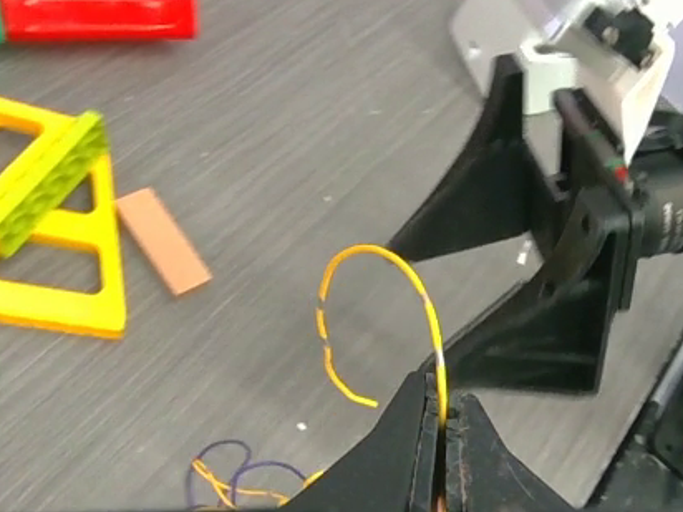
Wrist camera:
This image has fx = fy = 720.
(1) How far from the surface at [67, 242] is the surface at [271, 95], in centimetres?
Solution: Estimated: 19.3 cm.
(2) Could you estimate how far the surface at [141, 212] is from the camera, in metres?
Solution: Looks like 0.490 m.
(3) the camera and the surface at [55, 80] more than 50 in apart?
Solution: nope
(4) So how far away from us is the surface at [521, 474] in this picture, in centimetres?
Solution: Roughly 8.8 cm from the viewpoint.
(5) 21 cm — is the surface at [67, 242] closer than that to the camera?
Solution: nope
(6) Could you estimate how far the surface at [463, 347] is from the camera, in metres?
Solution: It's about 0.307 m away.
